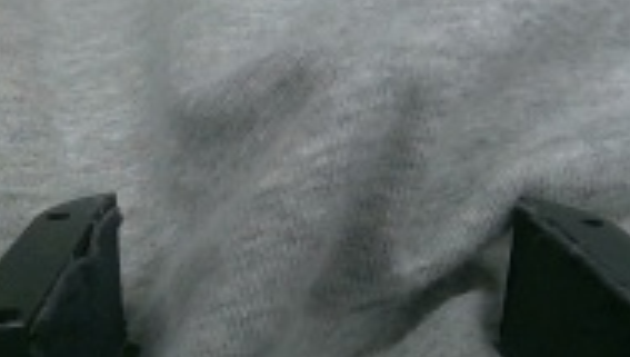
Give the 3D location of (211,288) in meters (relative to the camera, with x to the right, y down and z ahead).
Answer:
(-0.013, 0.014, 0.087)

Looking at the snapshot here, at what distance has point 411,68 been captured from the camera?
0.324 ft

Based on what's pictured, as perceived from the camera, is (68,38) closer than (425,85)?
No

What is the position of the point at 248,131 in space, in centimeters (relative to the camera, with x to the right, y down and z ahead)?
(-0.9, -0.6, 10.0)

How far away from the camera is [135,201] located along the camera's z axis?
0.327 feet

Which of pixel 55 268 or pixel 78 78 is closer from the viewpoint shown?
pixel 55 268

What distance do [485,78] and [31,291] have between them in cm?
6.7

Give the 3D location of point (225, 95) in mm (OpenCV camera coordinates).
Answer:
(-13, -12, 101)

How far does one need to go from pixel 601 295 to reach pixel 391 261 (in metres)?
0.028

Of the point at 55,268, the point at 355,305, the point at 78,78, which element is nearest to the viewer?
the point at 55,268

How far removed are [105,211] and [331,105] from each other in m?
0.033

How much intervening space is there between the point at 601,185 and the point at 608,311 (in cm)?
3.2

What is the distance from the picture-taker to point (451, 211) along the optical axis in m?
0.101

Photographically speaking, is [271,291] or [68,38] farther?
[68,38]

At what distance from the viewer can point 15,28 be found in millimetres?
120

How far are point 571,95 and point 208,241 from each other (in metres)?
0.062

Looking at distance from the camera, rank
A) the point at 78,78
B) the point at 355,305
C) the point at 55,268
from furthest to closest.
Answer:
the point at 78,78 > the point at 355,305 > the point at 55,268

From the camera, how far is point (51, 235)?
0.081 metres

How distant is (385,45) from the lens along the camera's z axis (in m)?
0.101

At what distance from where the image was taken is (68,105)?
0.112 m

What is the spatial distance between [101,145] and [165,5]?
30 millimetres

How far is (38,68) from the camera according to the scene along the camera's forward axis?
0.379 feet

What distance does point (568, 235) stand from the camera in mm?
87
